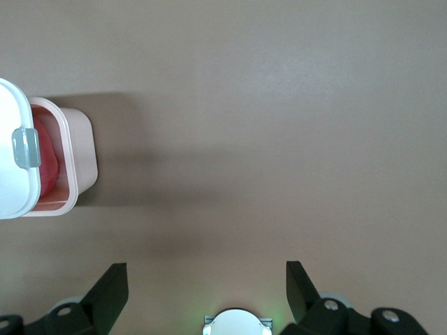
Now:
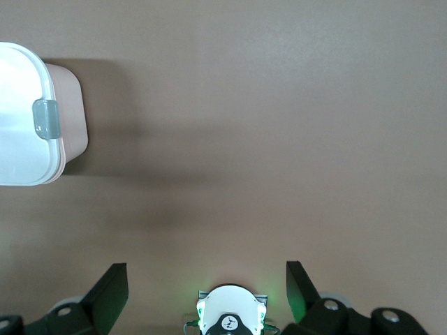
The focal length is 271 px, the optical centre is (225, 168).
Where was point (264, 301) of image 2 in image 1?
[269, 324]
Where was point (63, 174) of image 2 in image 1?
[76, 206]
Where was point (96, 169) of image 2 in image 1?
[106, 199]
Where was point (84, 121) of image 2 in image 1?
[95, 155]
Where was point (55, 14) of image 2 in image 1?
[71, 63]
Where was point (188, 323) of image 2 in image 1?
out of view
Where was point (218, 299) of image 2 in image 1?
[223, 323]
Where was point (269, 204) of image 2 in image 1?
[270, 227]
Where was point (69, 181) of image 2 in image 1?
[80, 211]
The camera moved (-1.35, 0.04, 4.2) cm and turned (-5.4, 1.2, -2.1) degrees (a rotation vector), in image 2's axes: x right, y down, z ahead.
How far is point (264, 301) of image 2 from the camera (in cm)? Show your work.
Same point in image 1: (269, 324)
Lens distortion: small
Corrected for the turn = (269, 324) rotated by (5.4, -1.2, 2.1) degrees = (256, 293)
Parallax in x = 256 - 264 = -8 px, too small to triangulate
Depth ≈ 72.7 cm
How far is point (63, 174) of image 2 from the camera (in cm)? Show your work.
Same point in image 1: (76, 206)
Lens distortion: small
Corrected for the turn = (76, 206) rotated by (5.4, -1.2, 2.1) degrees = (69, 175)
Parallax in x = 69 - 63 = 6 px, too small to triangulate
Depth ≈ 65.2 cm
